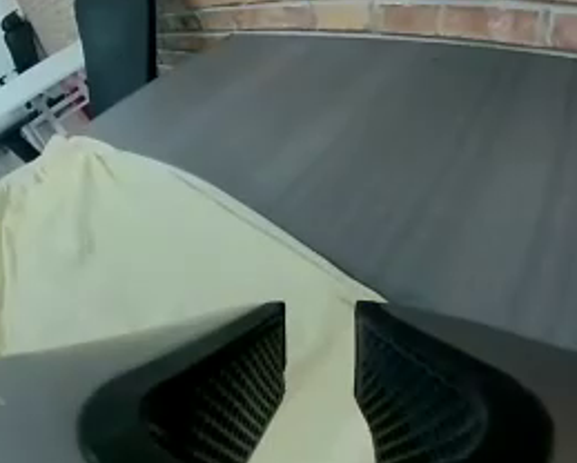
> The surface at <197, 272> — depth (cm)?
25.2 cm
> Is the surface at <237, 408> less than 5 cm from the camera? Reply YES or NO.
NO
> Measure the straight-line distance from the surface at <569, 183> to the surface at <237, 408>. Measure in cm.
24.9 cm
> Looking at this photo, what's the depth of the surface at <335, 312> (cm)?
20.2 cm
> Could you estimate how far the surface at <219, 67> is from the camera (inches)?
20.5 in
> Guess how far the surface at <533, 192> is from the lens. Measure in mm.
202 mm
